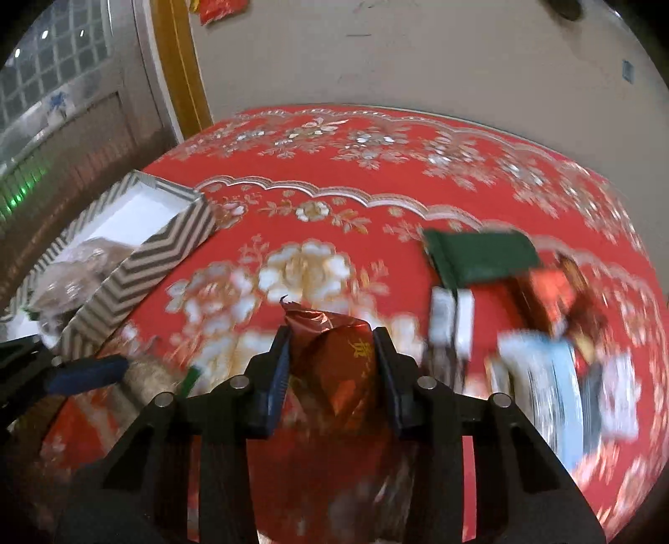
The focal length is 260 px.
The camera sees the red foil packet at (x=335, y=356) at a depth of ninety-nine millimetres.
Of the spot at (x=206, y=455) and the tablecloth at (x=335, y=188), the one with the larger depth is the tablecloth at (x=335, y=188).
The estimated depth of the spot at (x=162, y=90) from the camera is four hundred forty-two millimetres.
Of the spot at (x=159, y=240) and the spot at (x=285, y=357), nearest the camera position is the spot at (x=285, y=357).
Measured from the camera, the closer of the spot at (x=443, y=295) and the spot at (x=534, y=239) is the spot at (x=443, y=295).
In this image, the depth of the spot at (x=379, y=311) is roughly one hundred forty-four millimetres.
